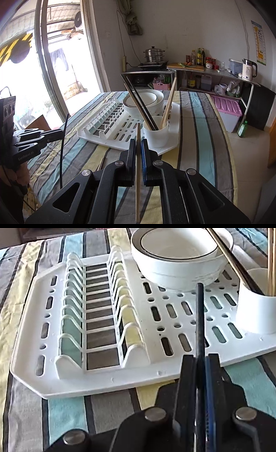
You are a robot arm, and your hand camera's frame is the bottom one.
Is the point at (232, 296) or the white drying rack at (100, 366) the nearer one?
the white drying rack at (100, 366)
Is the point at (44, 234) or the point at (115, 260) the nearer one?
the point at (115, 260)
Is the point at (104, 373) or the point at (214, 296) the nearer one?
the point at (104, 373)
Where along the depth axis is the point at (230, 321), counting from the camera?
about 33.6 cm
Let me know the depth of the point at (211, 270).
about 33.2 cm
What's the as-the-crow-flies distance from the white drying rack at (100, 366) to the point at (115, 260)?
about 20.7 cm
